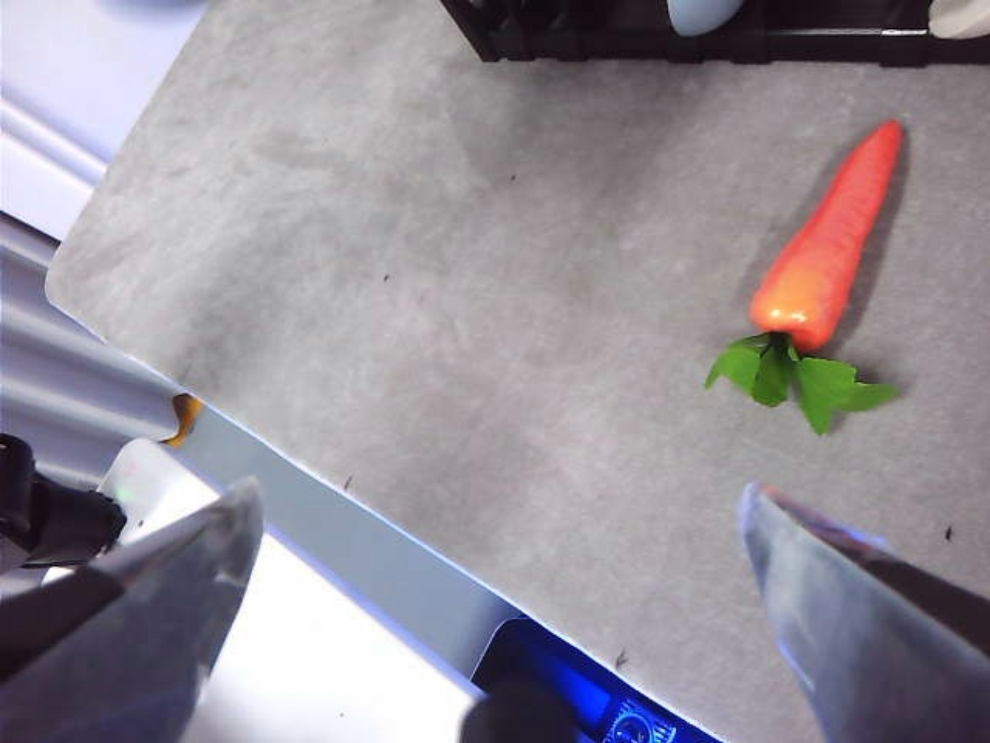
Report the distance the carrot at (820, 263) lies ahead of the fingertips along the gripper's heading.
about 226mm
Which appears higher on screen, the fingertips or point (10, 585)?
the fingertips
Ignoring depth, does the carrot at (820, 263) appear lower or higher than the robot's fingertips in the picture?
higher
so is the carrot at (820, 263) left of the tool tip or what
no
